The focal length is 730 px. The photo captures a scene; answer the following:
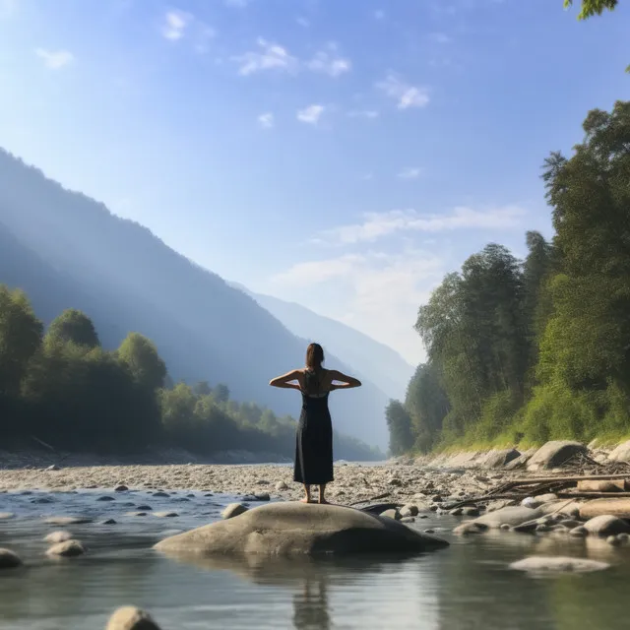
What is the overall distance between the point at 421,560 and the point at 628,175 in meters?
28.1

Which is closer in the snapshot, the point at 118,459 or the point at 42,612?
the point at 42,612

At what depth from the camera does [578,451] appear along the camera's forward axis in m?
24.5

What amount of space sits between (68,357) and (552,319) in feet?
177

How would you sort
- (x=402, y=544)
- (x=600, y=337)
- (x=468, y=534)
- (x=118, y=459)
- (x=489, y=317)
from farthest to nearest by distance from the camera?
(x=118, y=459)
(x=489, y=317)
(x=600, y=337)
(x=468, y=534)
(x=402, y=544)

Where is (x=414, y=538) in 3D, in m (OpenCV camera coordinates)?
(1.13, 2.52, 8.17)

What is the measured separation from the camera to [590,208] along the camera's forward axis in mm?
31469

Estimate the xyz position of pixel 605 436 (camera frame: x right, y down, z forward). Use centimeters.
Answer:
(1352, 565, 3372)

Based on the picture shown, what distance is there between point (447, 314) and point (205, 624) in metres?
65.6

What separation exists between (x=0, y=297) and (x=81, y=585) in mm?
64027

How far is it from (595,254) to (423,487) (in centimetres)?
1640

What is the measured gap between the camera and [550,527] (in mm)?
9594

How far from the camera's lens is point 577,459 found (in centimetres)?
2425

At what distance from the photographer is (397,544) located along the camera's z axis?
26.1 feet

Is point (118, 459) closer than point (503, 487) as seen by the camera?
No

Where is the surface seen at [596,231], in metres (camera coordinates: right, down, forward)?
(12.06, -3.57, 31.12)

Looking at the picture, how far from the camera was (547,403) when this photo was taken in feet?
145

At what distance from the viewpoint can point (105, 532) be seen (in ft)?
35.8

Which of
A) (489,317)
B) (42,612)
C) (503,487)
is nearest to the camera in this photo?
(42,612)

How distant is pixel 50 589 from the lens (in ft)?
17.9

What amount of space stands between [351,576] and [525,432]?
44.9m

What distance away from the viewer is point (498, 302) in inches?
2408
